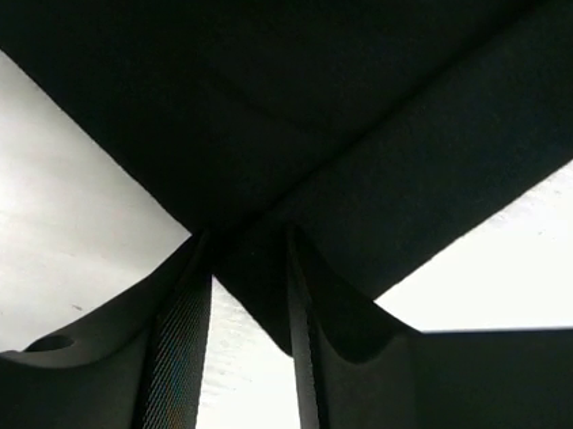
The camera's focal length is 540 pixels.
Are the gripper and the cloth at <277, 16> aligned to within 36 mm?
No.

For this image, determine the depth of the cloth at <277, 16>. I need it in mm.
Looks like 131 mm.

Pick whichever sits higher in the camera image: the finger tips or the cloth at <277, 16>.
In the camera image, the cloth at <277, 16> appears higher than the finger tips.

